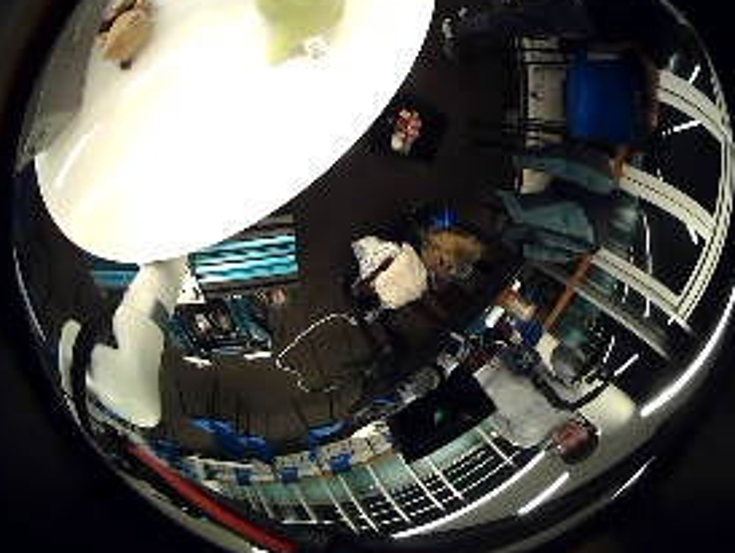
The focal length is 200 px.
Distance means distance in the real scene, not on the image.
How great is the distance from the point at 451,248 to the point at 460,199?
70.0 cm

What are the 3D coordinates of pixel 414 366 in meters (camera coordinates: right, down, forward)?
(0.186, 0.380, 0.825)

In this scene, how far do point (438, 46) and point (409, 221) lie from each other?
4.042ft

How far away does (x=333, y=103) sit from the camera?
22.1 centimetres

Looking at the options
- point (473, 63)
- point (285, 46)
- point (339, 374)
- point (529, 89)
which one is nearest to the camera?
point (285, 46)

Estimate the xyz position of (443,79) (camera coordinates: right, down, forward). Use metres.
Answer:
(0.495, -1.213, 0.816)

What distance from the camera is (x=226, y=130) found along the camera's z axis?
0.192 meters

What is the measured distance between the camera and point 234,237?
1.156ft

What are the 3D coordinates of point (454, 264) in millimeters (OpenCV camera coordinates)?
(503, -52, 1124)

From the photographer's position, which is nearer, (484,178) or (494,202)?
(484,178)

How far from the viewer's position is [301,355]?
6.253ft

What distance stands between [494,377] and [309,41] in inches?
55.96

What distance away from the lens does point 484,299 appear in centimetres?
77.9

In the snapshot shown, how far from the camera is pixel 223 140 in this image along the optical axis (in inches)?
7.87

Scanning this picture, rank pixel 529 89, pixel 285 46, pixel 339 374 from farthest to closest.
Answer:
1. pixel 339 374
2. pixel 529 89
3. pixel 285 46

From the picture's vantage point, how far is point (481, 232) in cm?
93.8

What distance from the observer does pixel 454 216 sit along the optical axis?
40.58 inches

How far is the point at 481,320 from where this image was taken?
0.920m

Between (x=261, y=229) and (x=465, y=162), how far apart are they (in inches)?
59.19

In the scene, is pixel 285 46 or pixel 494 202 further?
pixel 494 202

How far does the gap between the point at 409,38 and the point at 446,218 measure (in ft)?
3.136

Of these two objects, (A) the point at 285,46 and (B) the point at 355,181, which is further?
(B) the point at 355,181

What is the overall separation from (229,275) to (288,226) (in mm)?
172
